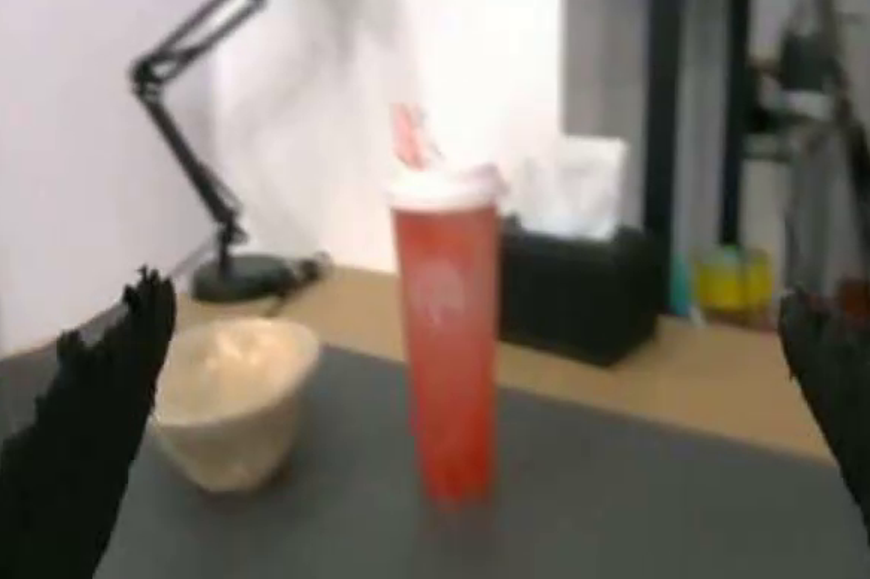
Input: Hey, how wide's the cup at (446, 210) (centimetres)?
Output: about 6.7cm
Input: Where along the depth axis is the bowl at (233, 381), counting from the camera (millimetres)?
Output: about 660mm
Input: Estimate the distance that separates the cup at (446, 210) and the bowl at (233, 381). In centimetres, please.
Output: about 27.2cm
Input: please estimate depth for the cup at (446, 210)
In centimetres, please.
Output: about 49.1cm
